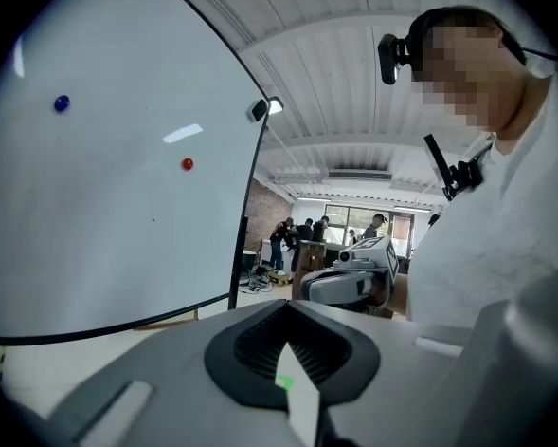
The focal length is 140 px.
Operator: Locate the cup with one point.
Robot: no cup in this image
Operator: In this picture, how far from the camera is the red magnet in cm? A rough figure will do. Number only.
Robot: 33
